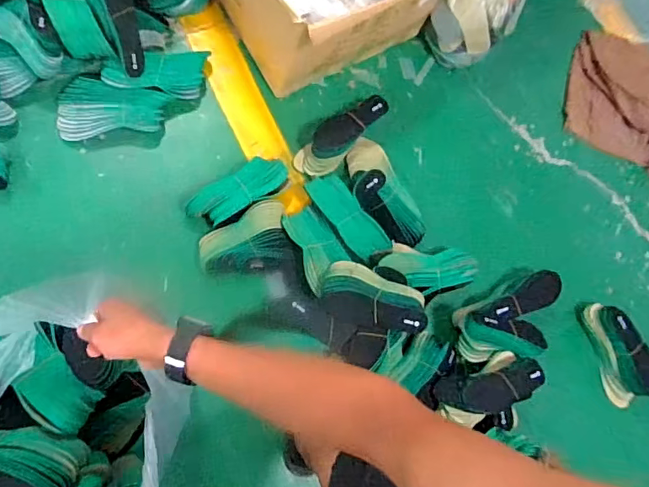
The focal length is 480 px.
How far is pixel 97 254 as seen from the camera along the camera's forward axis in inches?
49.01

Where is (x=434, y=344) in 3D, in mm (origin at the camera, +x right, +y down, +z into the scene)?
(288, 271, 1324)

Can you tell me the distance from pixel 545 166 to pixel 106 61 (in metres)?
1.378

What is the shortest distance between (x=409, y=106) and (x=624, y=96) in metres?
0.736

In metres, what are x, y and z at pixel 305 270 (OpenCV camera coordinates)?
(-0.055, 0.072, 1.293)

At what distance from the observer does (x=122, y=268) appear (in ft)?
4.104

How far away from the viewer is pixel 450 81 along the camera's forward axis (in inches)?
66.66

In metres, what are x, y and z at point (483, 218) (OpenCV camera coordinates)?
(0.518, -0.080, 1.676)

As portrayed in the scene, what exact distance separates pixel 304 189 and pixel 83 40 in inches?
28.50

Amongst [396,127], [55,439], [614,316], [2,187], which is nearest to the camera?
[55,439]

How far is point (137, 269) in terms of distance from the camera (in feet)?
4.134

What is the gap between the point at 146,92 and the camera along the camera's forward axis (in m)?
1.321

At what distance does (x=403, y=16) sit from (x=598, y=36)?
1085 millimetres

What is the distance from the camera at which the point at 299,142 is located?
4.811 feet

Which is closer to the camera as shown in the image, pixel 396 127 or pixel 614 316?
pixel 614 316

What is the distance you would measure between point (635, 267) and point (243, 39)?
4.738 feet

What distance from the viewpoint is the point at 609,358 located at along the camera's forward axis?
1512mm

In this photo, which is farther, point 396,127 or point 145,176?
point 396,127

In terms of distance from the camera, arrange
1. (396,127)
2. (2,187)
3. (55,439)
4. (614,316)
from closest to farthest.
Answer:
(55,439) → (2,187) → (614,316) → (396,127)

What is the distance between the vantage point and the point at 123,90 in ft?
4.267

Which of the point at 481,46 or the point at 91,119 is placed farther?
the point at 481,46

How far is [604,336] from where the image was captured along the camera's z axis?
1517 mm

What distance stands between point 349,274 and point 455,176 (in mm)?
661
